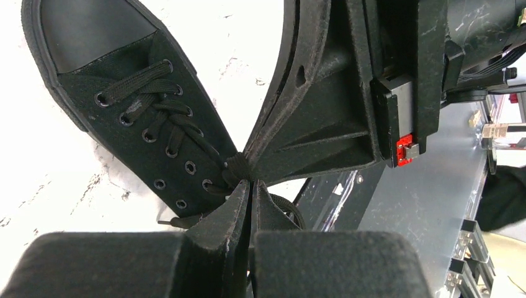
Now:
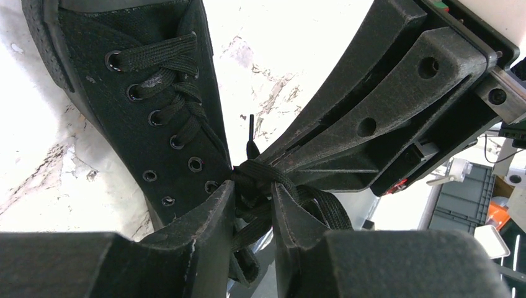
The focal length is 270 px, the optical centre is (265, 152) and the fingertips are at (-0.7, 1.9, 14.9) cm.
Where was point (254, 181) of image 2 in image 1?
[238, 175]
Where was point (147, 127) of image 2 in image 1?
[144, 144]
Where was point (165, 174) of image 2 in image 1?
[170, 180]
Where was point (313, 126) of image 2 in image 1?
[274, 100]
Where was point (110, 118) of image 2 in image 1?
[114, 143]
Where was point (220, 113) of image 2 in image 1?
[217, 118]
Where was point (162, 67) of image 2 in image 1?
[139, 94]
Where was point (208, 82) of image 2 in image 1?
[196, 96]
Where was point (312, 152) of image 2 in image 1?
[272, 122]
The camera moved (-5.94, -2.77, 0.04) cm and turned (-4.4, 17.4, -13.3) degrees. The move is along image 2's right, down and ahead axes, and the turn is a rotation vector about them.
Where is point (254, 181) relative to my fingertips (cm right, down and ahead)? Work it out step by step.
Match in image 1: (238, 175)
Lens distortion: small
With the camera's turn undone = (238, 175) rotated by (4.4, -17.4, 13.3) degrees = (148, 138)
Disparity in x = 148 - 254 = -106 px
Pixels from centre = 148 - 265 = -117 px
Depth = (focal length × move right - pixels from centre × move ahead) / disparity = (270 × (-5.94) - (-117) × 0.04) / (-106) = (-1603.8 - (-4.68)) / (-106) = -1599.12 / (-106) = 15.1 cm
Right of the camera = (x - centre x) × depth / focal length = (254 - 265) × 15.1 / 270 = -0.6 cm
Down from the camera = (y - centre y) × depth / focal length = (181 - 152) × 15.1 / 270 = 1.6 cm
Offset = (right, down, depth) - fingertips = (-0.6, 1.6, 15.1) - (-0.7, 1.9, 14.9) = (0.1, -0.3, 0.2) cm
Is that point where the fingertips would close? yes
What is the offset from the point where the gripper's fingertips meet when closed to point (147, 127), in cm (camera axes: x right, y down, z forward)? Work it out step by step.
Match in image 1: (144, 144)
Lens distortion: small
With the camera's turn undone = (144, 144) rotated by (4.4, -17.4, 13.3) degrees = (34, 74)
Disparity in x = 34 - 147 = -113 px
Pixels from centre = 34 - 265 = -231 px
Depth = (focal length × move right - pixels from centre × move ahead) / disparity = (270 × (-5.94) - (-231) × 0.04) / (-113) = (-1603.8 - (-9.24)) / (-113) = -1594.56 / (-113) = 14.1 cm
Right of the camera = (x - centre x) × depth / focal length = (147 - 265) × 14.1 / 270 = -6.2 cm
Down from the camera = (y - centre y) × depth / focal length = (127 - 152) × 14.1 / 270 = -1.3 cm
Offset = (right, down, depth) - fingertips = (-6.2, -1.3, 14.1) - (-0.7, 1.9, 14.9) = (-5.5, -3.2, -0.8) cm
Is that point where the fingertips would close? no
